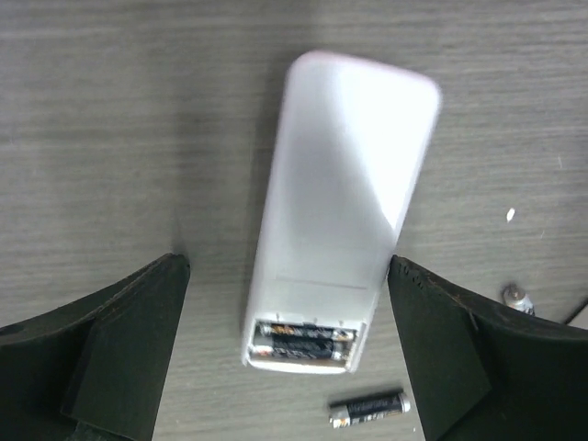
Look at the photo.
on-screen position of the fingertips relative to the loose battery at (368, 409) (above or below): above
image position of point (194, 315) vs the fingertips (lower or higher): lower
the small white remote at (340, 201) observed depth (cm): 13.1
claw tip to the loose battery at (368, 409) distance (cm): 9.8
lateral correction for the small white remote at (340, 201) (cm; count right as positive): +2.0
